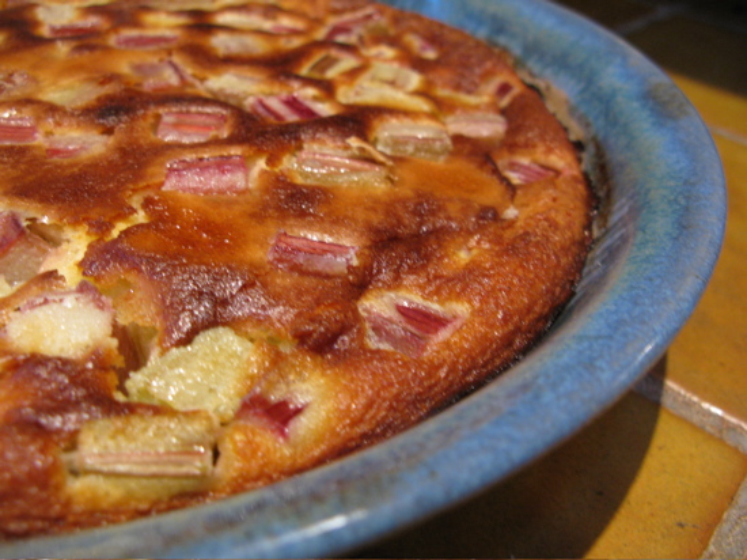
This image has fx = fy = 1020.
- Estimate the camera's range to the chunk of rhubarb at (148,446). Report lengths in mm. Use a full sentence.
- Measured from the camera, the chunk of rhubarb at (148,446) is 173 mm away.
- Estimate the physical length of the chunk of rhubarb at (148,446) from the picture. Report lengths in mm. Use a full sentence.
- Based on the photo, the length of the chunk of rhubarb at (148,446) is estimated at 24 mm.
